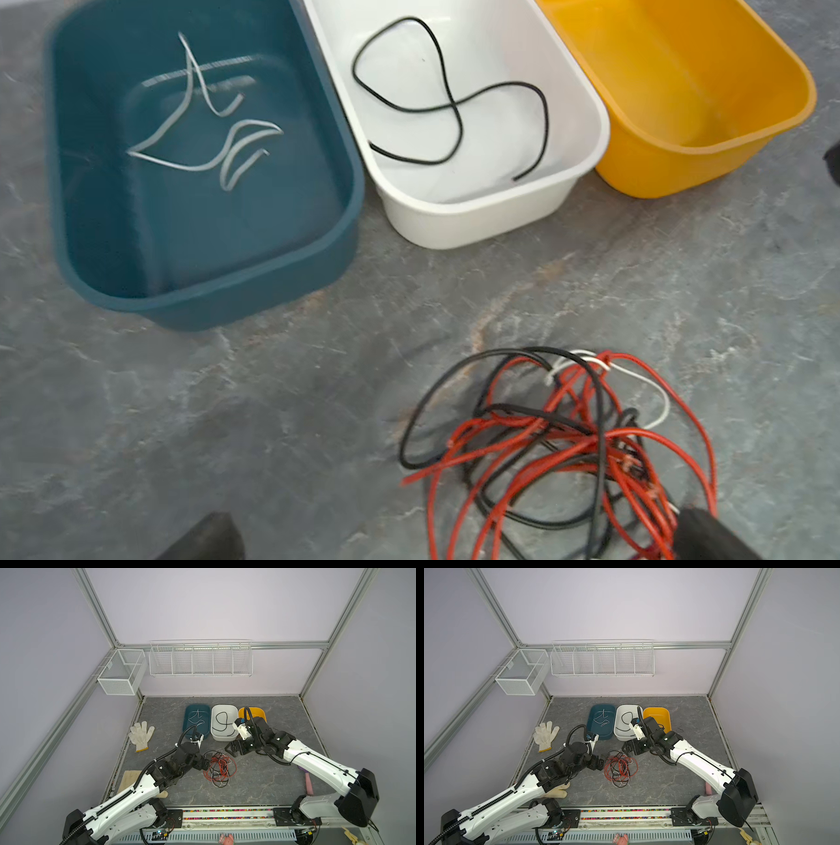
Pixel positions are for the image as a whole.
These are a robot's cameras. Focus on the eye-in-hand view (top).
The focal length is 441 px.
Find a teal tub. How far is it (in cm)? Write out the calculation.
Pixel: (220, 304)
Edges: (49, 178), (350, 127)
Size in pixels = √((350 − 49)² + (178 − 127)²) = 305 px
Actual size ≈ 16.9 cm
Depth = focal length × actual size / size in pixels = 441 × 16.9 / 305 = 24.4 cm
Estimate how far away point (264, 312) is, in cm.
29.2
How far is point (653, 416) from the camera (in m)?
0.279
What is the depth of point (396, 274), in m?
0.308
